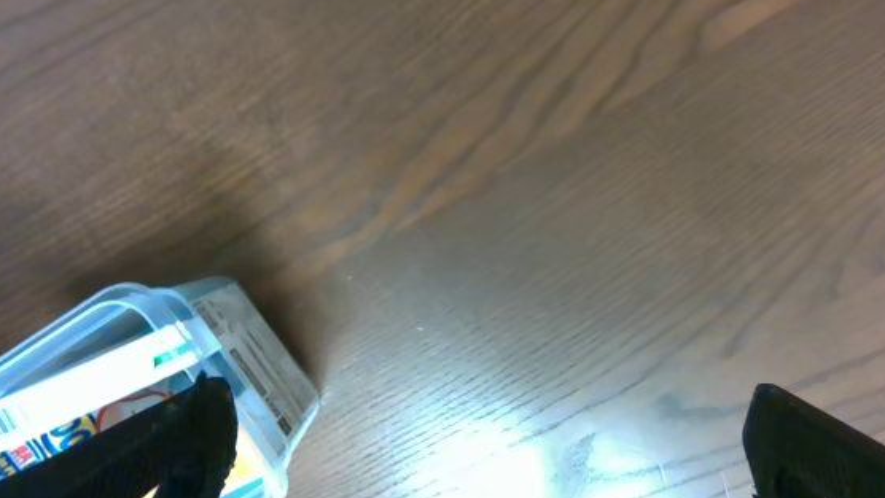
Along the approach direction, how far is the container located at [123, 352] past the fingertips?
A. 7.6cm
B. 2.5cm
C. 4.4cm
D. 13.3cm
D
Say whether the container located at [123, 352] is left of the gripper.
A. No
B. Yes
B
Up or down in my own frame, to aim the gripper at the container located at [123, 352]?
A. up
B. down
B
